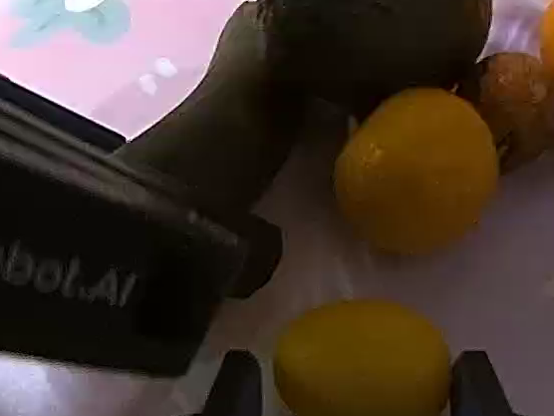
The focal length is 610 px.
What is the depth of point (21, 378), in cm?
13.8
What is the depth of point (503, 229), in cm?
16.2
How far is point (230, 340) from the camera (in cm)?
14.5
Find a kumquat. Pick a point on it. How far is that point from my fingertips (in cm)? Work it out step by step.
Where the fingertips would meet: at (360, 376), depth ≈ 12.9 cm
Kumquat: at (363, 371), depth ≈ 11.0 cm
Forward = object depth - fingertip depth = 11.0 - 12.9 = -1.9 cm
Right of the fingertips ≈ 0.0 cm
Down from the fingertips ≈ -0.6 cm
Total distance = √(forward² + right² + down²) = √((-1.9)² + 0.0² + (-0.6)²) = 2.0 cm
